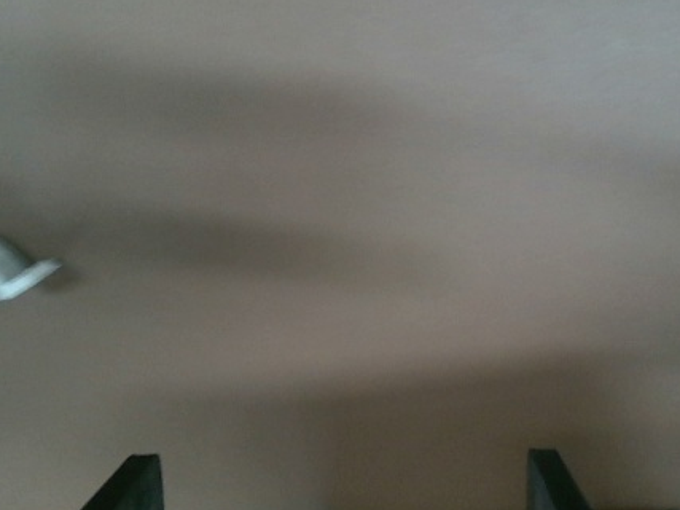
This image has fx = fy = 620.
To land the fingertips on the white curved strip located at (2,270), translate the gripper 223 millimetres to the left, 20 millimetres up and 209 millimetres forward.
